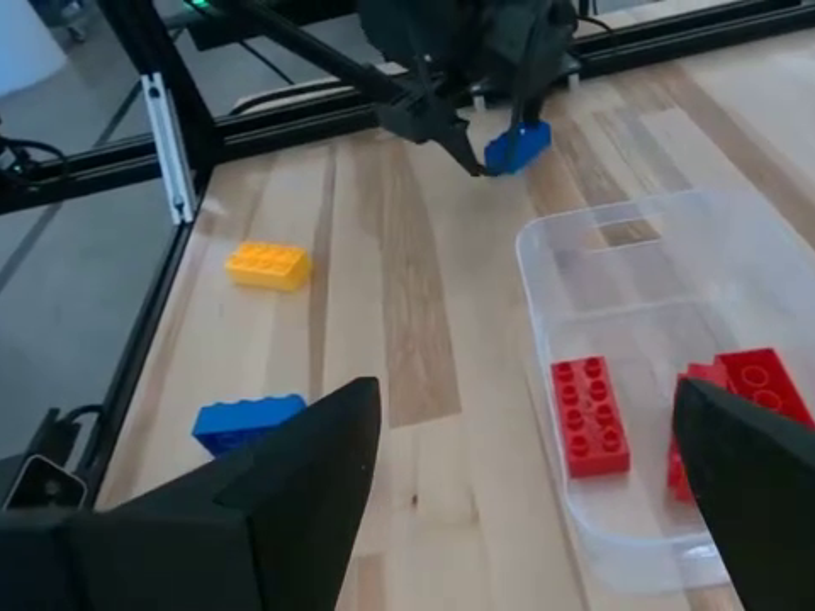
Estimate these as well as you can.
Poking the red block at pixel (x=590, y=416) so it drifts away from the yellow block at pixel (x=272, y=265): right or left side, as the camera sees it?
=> left
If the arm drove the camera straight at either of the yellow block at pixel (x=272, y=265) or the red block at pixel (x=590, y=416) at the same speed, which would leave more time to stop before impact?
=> the yellow block
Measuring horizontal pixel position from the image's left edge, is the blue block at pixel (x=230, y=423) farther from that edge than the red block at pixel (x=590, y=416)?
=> no
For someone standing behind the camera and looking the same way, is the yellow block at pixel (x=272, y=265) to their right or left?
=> left
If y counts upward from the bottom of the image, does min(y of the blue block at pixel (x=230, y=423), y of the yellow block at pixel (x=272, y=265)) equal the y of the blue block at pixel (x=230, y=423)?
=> yes
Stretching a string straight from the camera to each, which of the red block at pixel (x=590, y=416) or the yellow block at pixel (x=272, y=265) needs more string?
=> the yellow block
